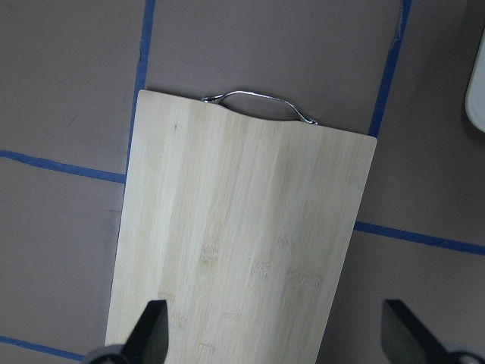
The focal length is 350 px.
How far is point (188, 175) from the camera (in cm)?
36.3
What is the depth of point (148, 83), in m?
0.361
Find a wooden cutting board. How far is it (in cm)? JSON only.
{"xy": [241, 204], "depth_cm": 36.4}
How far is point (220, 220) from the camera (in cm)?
36.9
